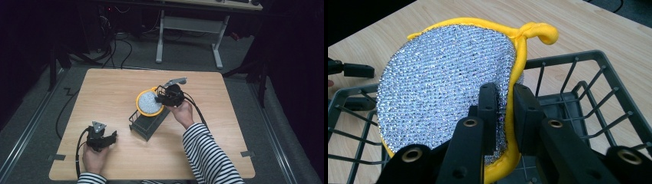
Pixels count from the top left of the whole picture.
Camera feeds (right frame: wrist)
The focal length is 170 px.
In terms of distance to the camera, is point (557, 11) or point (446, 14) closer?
point (557, 11)

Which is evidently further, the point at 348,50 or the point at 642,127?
the point at 348,50

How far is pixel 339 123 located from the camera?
0.825ft

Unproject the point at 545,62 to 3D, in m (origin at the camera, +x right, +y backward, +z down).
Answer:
(0.049, -0.145, -0.026)

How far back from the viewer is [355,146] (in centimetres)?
23.0

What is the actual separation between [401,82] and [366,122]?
10.3cm

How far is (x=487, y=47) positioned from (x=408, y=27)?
12.34 inches

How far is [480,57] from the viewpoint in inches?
4.02

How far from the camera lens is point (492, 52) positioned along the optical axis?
0.101 meters

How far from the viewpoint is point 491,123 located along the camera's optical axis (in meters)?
0.072

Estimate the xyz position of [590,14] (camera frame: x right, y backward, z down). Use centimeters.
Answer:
(18.7, -30.6, -14.2)

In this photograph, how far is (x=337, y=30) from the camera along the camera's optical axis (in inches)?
18.66

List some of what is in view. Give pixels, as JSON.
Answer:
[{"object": "rack", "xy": [595, 95]}]

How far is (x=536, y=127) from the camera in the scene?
72 mm

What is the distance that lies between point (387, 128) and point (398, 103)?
1.7 cm

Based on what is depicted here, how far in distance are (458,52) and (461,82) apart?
0.065 feet

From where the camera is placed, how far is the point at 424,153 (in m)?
0.055

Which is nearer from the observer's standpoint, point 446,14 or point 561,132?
point 561,132
